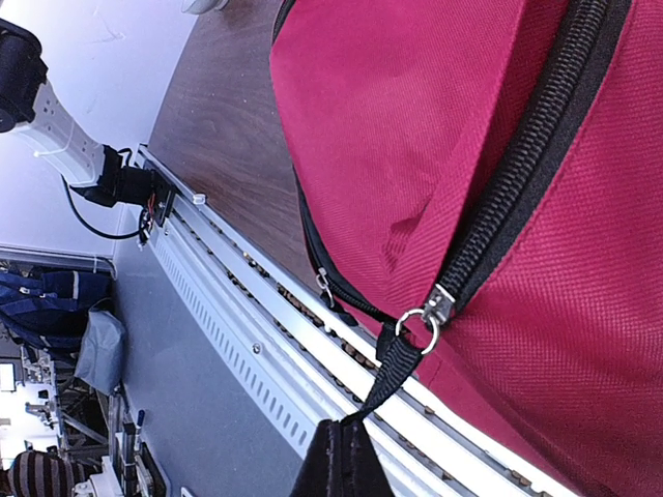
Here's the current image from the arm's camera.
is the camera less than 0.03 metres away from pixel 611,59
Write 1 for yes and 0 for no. 0
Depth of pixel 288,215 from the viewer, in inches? about 12.0 inches
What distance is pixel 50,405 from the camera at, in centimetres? about 249.6 centimetres
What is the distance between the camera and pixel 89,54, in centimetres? about 51.6 centimetres
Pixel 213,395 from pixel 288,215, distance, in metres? about 0.226 metres
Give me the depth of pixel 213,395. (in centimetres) about 35.9 centimetres
